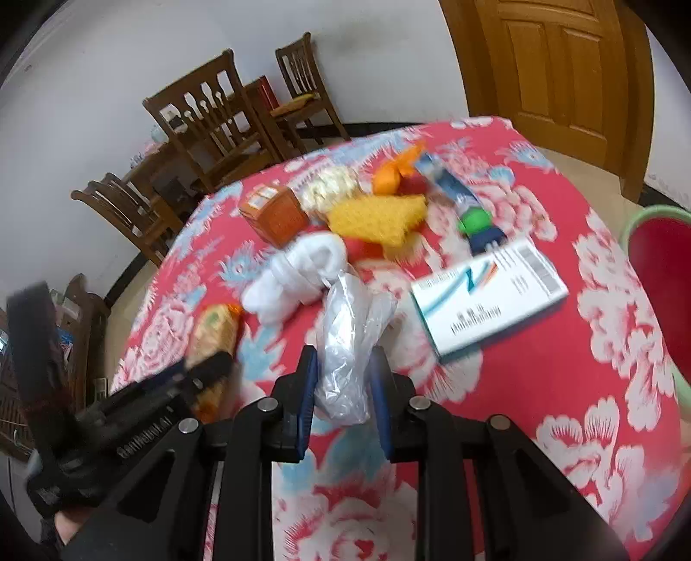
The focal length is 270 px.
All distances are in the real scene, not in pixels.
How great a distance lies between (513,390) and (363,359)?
0.087 metres

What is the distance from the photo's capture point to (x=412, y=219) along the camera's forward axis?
0.594 feet

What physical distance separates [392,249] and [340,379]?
0.127 metres

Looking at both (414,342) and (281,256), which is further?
(281,256)

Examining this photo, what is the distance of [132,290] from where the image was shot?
187.0 centimetres

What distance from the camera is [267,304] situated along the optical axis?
7.24 inches

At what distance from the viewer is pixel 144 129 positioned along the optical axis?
4.811ft

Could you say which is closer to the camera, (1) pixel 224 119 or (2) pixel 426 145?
(2) pixel 426 145

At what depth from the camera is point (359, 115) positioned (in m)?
1.600

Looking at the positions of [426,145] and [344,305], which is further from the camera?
[426,145]

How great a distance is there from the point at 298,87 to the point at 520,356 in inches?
82.30

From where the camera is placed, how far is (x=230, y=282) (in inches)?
10.23

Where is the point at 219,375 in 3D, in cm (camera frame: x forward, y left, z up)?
(16.0, 8.4, -6.1)

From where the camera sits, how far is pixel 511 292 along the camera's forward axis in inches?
4.99

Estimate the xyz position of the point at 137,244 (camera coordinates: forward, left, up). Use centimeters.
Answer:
(112.7, 113.0, 22.9)

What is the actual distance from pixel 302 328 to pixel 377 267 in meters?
0.072

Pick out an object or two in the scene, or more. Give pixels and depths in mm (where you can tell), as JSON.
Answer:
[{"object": "crumpled clear plastic bag", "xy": [350, 341]}, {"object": "blue tube", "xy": [458, 201], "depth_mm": 181}, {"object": "red basin", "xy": [661, 259]}]

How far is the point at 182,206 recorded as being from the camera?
1.231m
